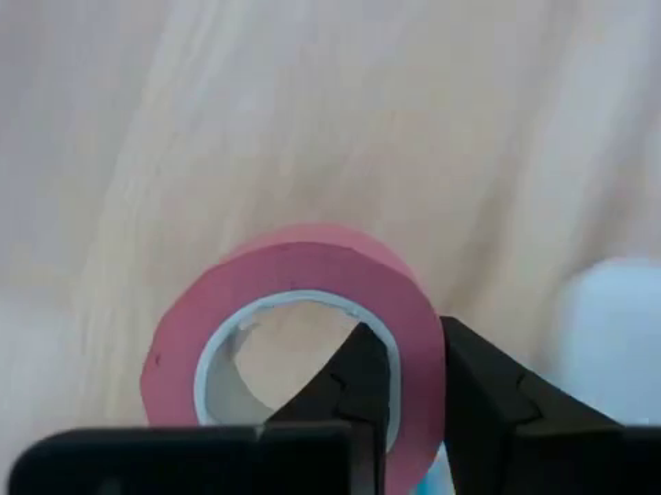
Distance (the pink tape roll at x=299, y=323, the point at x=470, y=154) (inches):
3.7
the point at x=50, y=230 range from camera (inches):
6.3
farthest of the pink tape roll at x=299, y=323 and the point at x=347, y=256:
pink tape roll at x=299, y=323
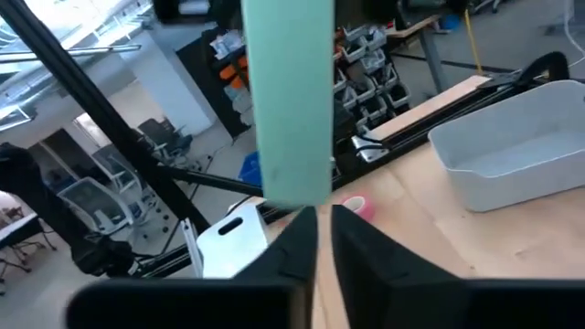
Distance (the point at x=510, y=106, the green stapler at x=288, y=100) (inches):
18.3
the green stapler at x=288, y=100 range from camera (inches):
4.2
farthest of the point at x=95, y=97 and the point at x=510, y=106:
point at x=95, y=97
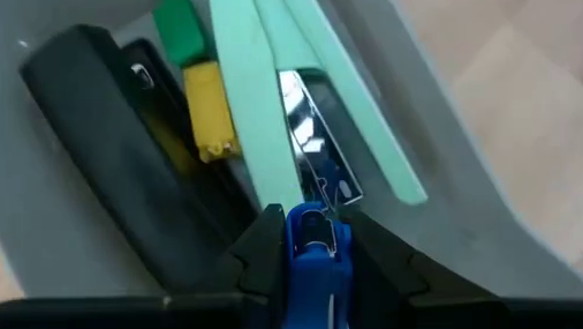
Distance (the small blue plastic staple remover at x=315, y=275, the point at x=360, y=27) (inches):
4.1
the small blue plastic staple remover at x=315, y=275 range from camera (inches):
3.2
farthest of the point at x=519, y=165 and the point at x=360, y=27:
point at x=519, y=165
